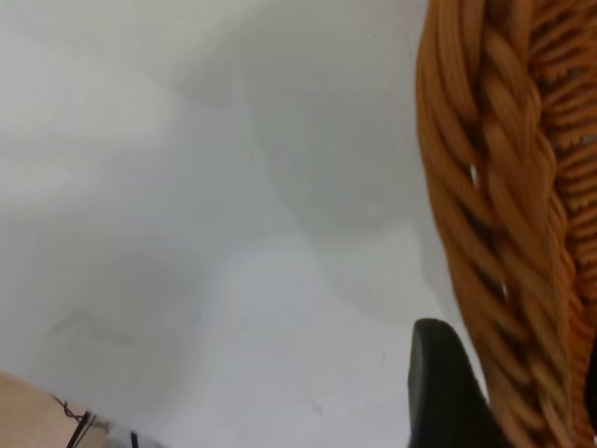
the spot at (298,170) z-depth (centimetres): 19.3
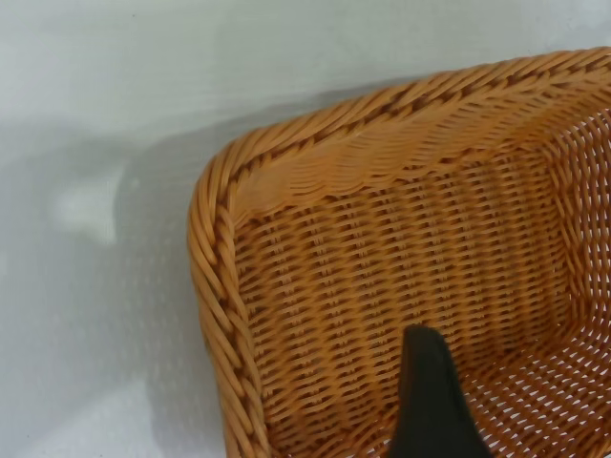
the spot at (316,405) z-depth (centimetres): 30.2
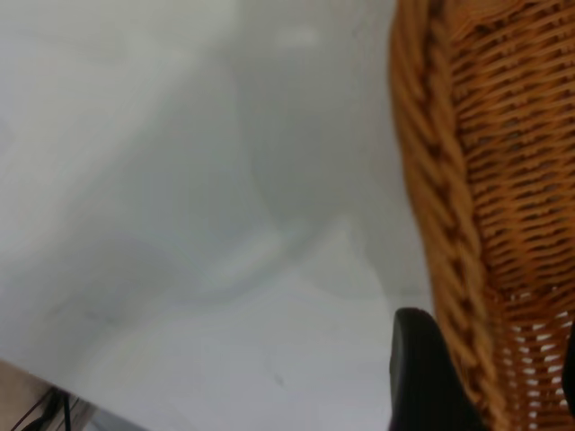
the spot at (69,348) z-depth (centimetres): 26.2
